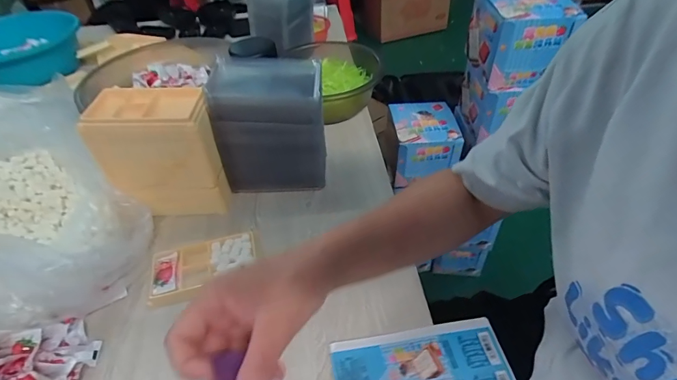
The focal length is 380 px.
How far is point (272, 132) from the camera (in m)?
0.501
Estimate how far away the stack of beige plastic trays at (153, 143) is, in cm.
51.4
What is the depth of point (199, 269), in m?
0.464
